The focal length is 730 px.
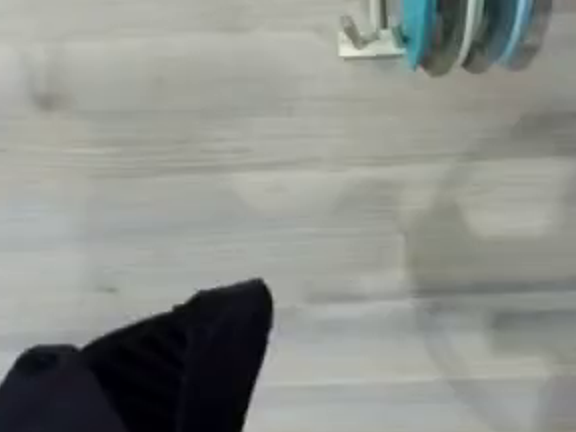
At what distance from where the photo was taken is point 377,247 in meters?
0.48

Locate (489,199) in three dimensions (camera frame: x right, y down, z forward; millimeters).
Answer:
(130, -12, 465)

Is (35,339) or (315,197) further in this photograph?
(35,339)

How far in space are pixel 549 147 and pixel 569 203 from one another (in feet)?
0.13

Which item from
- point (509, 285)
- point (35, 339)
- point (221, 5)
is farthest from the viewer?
point (35, 339)

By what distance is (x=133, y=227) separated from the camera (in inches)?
20.45

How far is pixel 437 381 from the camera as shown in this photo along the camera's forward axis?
478 mm

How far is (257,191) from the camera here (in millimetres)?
500

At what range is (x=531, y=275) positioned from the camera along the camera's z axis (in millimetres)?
461

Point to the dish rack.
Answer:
(375, 45)

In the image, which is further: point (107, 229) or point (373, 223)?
point (107, 229)

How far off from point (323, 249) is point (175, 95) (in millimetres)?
140

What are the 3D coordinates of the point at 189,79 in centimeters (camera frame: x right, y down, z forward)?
(-6.2, -9.0, 50.6)

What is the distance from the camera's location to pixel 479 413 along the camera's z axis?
472mm

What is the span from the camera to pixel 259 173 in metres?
0.50

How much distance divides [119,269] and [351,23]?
22.6 cm

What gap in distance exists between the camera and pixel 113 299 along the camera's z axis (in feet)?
1.72

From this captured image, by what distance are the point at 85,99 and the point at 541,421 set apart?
0.37 metres
